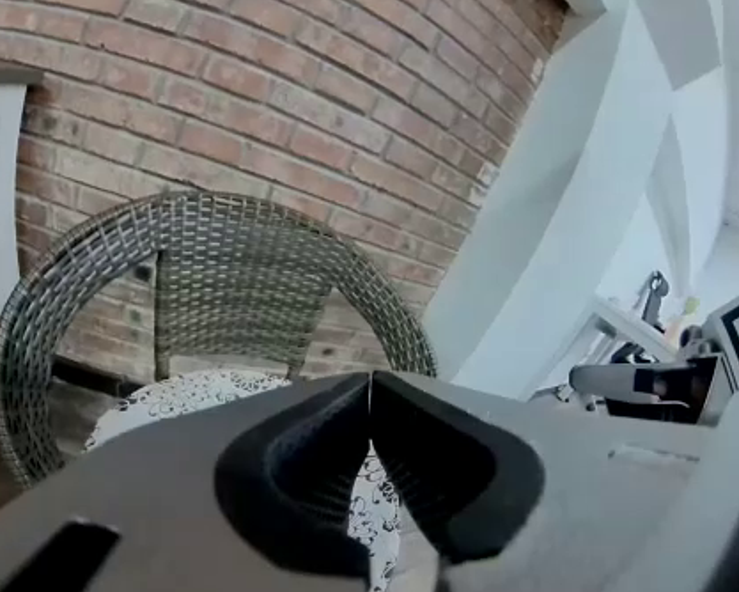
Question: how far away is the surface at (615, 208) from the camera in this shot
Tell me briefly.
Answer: The camera is 524 mm from the surface at (615, 208).

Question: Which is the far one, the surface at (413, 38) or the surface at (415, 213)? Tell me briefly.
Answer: The surface at (415, 213), by depth.

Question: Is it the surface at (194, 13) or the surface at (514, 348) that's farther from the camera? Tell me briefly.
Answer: The more distant is the surface at (514, 348).

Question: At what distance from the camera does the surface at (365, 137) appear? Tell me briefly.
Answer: 445 mm.

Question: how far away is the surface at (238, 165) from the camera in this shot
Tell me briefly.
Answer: The surface at (238, 165) sits about 406 mm away.

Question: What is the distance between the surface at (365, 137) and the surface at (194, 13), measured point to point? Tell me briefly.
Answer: The distance is about 380 mm.

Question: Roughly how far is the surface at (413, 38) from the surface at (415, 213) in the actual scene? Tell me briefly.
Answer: Somewhere around 369 mm.

